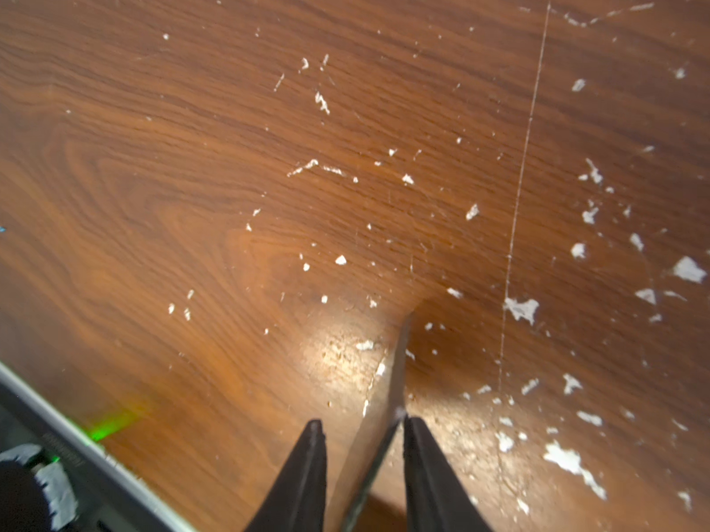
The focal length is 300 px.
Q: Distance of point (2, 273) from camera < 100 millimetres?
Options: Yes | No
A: No
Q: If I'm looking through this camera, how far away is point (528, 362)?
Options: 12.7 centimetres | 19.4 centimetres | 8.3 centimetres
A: 12.7 centimetres
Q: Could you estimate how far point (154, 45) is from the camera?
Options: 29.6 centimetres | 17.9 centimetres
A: 17.9 centimetres
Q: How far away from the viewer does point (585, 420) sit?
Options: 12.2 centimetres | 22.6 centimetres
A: 12.2 centimetres
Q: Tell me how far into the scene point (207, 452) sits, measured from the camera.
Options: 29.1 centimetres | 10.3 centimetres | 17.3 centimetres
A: 17.3 centimetres
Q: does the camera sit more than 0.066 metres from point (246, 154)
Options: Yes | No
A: Yes
